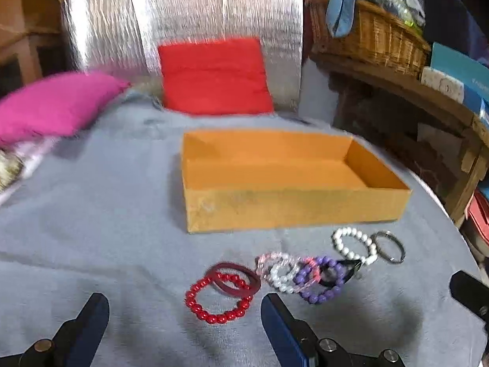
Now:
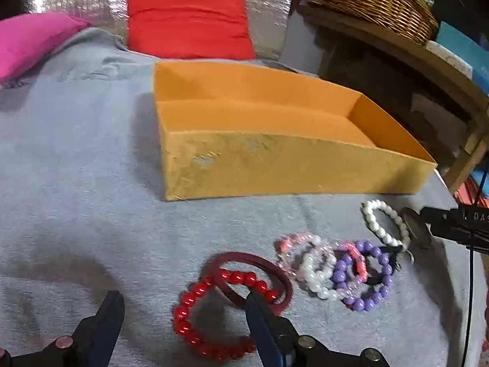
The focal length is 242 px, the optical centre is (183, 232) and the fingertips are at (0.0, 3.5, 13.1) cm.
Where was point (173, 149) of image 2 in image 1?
[192, 201]
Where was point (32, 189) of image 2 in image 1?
[93, 221]
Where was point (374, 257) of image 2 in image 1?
[331, 267]
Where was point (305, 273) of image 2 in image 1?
[271, 275]
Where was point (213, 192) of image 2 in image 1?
[219, 227]
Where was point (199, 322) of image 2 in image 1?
[202, 301]
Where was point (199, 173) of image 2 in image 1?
[208, 215]
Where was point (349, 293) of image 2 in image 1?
[304, 289]
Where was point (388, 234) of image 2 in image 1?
[351, 252]
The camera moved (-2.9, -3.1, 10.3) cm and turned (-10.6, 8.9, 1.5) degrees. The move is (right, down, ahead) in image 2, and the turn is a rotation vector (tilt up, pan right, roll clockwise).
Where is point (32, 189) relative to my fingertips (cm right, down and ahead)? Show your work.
Same point in image 1: (93, 221)
Lens distortion: too large to triangulate
Estimated depth ~ 20.5 cm
Right of the camera ~ -15.0 cm
Down from the camera ~ -4.3 cm
From the fingertips = (right, down, depth) - fingertips = (-15.0, -4.3, 20.5) - (0.0, 3.5, 13.1) = (-15.0, -7.8, 7.4) cm
Between the fingers? no
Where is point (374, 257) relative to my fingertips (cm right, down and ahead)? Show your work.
Same point in image 1: (331, 267)
Lens distortion: too large to triangulate
Estimated depth ~ 15.2 cm
Right of the camera ~ 15.7 cm
Down from the camera ~ 2.0 cm
From the fingertips = (right, down, depth) - fingertips = (15.7, 2.0, 15.2) - (0.0, 3.5, 13.1) = (15.7, -1.5, 2.1) cm
Between the fingers? no
